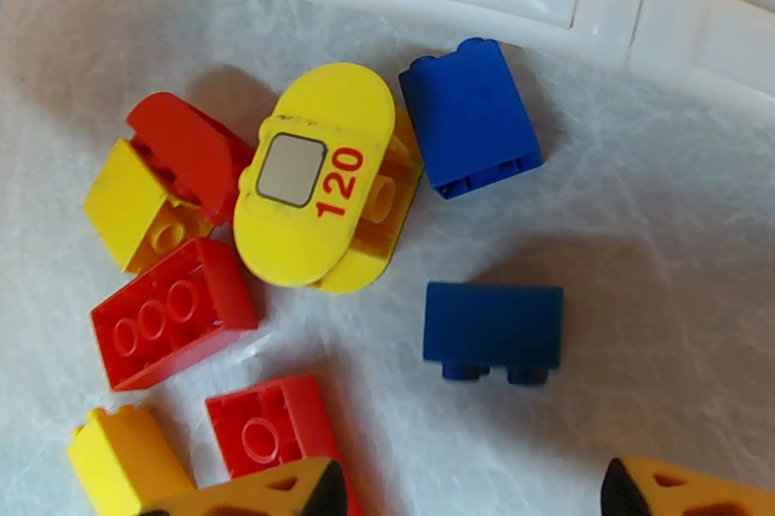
Work out how much the end effector should move sideways and vertically to point at the blue brick at [475, 131]. I need it in millimeters. A rough figure will do. right 2 mm; up 35 mm
Does the yellow lego at [124, 462] appear on the left or right relative to the tool tip? left
how much to nudge the hand left or right for the red lego at [188, 306]
I need it in millimeters. A rough figure will do. left 89 mm
